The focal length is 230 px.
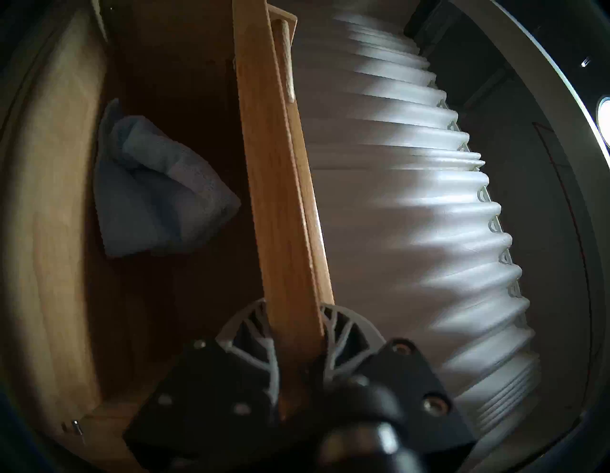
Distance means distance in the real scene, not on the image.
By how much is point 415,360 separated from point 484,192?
2.081 m

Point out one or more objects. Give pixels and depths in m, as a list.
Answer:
- light-blue towel (158, 191): 0.232 m

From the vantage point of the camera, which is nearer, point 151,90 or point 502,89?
point 151,90

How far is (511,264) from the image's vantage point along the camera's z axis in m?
1.465

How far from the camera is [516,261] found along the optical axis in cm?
156.3

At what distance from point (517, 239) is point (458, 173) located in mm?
771

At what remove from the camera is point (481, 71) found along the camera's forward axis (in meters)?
1.881

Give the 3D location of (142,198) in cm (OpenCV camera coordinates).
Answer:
(-16.4, -3.7, 22.4)

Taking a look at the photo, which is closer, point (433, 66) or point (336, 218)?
point (336, 218)

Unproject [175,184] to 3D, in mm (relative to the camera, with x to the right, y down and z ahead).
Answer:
(-130, -51, 229)

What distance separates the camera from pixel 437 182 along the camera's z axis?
1.461 m

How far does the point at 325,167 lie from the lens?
1243 millimetres

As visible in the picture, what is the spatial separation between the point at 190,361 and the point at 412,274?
4.362 feet

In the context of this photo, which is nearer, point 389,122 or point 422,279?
point 422,279

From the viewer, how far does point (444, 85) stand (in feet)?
6.958

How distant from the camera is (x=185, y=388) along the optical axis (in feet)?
0.197

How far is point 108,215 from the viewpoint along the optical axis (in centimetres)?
19.5

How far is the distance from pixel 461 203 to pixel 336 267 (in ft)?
3.451
